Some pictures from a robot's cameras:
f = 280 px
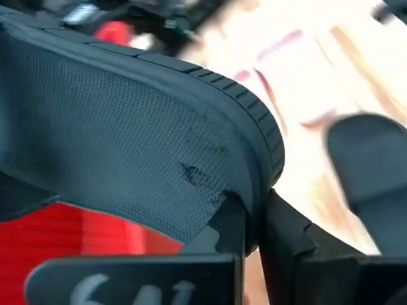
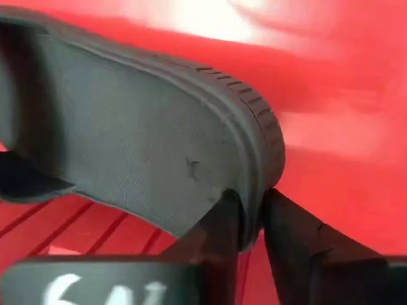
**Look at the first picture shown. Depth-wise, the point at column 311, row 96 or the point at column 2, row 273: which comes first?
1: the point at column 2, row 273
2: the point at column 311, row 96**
2

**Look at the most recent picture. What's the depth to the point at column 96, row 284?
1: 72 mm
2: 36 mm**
2

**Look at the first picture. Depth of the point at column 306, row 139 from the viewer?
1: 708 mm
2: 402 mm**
2

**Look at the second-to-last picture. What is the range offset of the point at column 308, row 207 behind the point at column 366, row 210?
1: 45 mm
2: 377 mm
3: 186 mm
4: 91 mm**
4

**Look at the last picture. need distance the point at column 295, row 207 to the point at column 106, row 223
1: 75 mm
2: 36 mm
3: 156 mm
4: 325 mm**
3

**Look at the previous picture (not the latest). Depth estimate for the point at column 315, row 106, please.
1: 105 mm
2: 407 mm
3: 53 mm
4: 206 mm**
2

